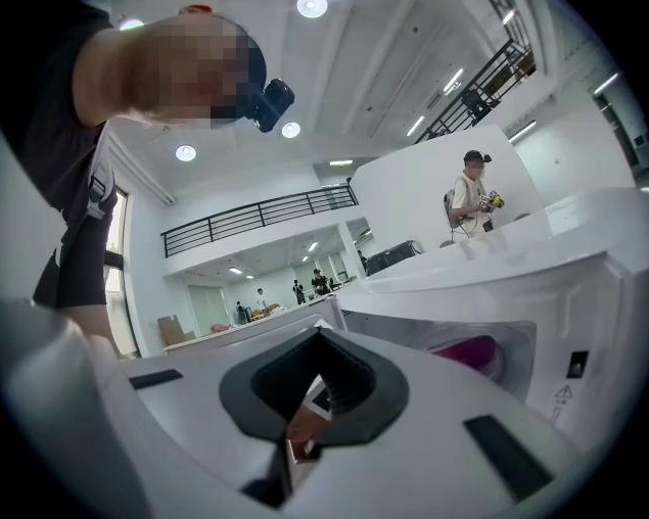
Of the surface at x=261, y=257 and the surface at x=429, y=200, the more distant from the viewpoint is the surface at x=261, y=257.
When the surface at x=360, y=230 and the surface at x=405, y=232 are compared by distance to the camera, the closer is the surface at x=405, y=232.
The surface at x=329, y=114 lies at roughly 404 centimetres from the camera.
